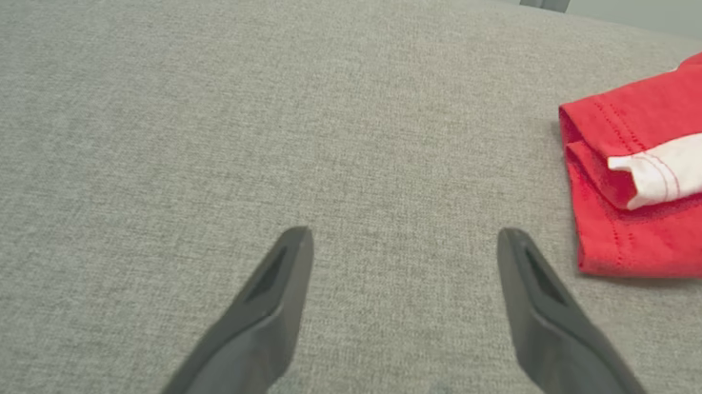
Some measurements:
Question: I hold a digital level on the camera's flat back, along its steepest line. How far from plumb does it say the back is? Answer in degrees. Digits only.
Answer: 49

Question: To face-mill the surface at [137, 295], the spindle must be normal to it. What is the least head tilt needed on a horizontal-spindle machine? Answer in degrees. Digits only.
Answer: 90

